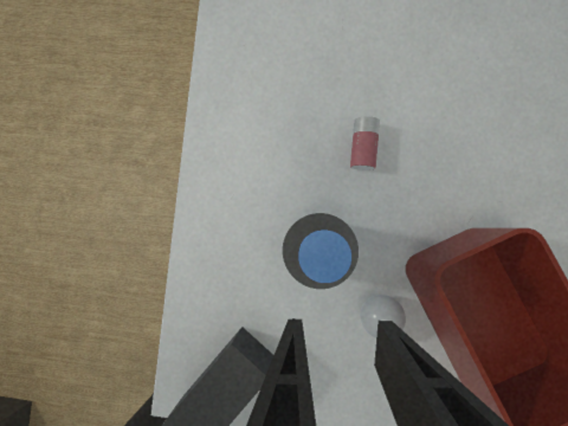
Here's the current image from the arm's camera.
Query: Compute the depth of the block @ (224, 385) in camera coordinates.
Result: About 29.6 cm.
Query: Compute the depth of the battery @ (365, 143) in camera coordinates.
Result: About 32.9 cm.
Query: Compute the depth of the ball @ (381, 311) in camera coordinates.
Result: About 30.6 cm.
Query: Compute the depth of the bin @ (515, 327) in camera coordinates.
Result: About 33.4 cm.
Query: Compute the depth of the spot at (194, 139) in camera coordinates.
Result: About 36.6 cm.
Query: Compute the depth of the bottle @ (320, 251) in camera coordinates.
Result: About 18.8 cm.
